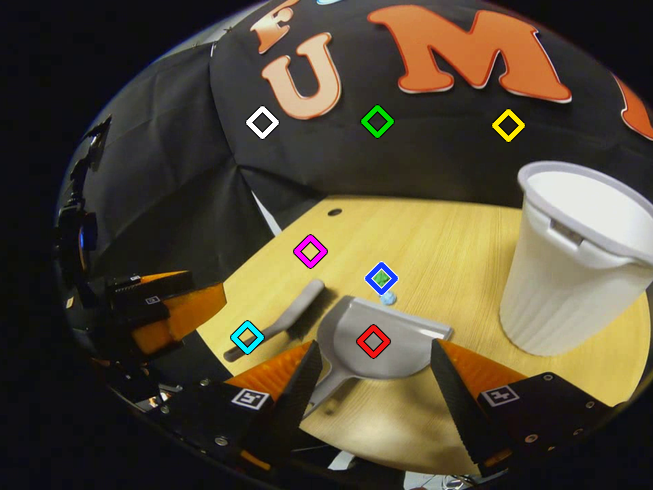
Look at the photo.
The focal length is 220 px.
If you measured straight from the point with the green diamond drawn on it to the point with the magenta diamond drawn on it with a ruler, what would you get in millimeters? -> 395 mm.
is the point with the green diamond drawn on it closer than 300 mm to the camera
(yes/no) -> No.
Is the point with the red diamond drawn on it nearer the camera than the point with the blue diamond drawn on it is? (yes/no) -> Yes.
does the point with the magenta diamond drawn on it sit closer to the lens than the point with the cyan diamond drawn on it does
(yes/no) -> No.
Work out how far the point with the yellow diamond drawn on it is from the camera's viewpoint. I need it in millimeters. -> 235 mm.
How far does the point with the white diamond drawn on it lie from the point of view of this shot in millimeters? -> 555 mm.
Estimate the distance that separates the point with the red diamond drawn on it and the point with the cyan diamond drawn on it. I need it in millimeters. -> 260 mm.
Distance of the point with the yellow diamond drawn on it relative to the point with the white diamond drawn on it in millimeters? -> 641 mm.
